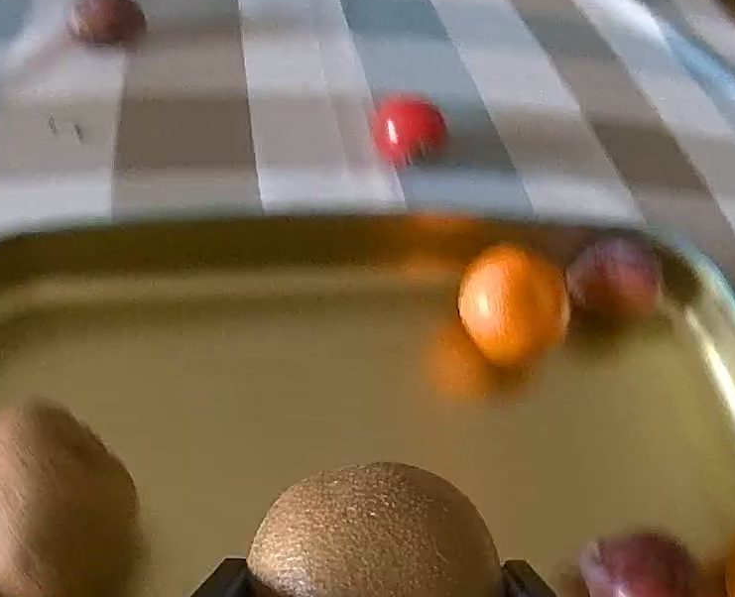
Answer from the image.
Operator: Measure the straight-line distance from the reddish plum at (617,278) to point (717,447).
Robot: 8 centimetres
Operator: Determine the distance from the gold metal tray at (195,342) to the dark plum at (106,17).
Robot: 20 centimetres
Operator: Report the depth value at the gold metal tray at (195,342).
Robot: 25 centimetres
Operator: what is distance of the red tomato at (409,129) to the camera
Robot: 32 centimetres
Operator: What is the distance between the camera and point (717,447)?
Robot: 27 centimetres
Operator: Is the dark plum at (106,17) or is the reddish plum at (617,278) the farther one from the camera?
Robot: the dark plum
